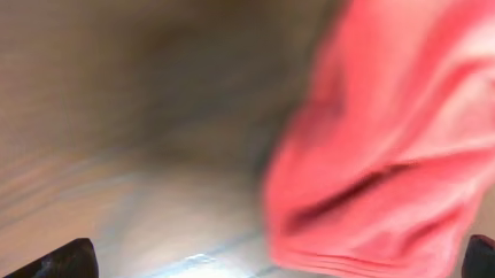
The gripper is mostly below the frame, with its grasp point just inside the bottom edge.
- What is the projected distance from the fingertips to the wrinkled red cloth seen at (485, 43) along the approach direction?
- 0.149 meters
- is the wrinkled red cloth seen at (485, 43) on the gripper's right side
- yes
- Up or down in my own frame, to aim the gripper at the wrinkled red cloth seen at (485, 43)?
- up
